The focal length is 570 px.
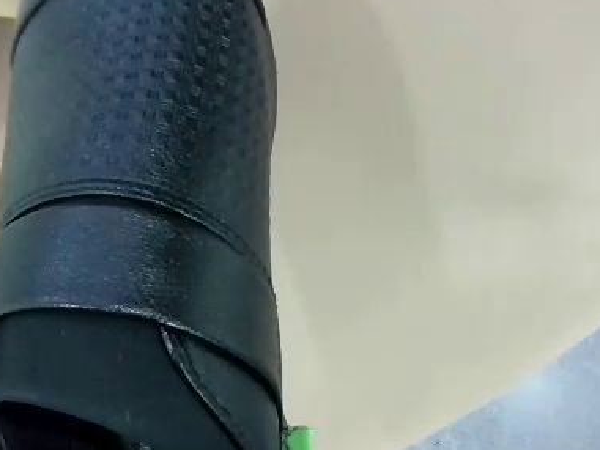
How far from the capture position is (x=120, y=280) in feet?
0.29

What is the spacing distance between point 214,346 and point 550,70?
0.974 feet

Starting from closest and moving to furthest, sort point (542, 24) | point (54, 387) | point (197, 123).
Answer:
1. point (54, 387)
2. point (197, 123)
3. point (542, 24)

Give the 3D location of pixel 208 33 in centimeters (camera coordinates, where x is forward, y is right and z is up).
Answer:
(11.6, -1.9, 4.1)

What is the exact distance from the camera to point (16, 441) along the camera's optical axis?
93 millimetres

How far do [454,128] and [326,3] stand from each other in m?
0.11

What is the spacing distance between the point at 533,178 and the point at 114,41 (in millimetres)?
287

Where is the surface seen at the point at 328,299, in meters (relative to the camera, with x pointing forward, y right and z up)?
(0.394, 0.020, -0.051)

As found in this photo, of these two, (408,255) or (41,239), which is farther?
(408,255)

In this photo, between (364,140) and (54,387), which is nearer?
(54,387)

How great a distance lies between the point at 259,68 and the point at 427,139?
235mm

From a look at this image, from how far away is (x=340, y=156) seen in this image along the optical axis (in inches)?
14.43

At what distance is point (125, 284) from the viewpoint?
0.293 feet

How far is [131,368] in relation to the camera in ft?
0.28

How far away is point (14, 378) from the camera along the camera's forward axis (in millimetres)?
79

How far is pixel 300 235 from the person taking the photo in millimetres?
388

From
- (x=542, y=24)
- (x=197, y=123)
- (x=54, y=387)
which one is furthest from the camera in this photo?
(x=542, y=24)

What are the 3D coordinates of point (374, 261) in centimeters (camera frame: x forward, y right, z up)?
(37.7, 4.9, -2.4)

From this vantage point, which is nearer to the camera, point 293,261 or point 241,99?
point 241,99

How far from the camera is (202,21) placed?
0.12m

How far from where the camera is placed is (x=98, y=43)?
0.11 m

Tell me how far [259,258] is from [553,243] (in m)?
0.28

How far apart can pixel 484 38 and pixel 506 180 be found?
87 millimetres
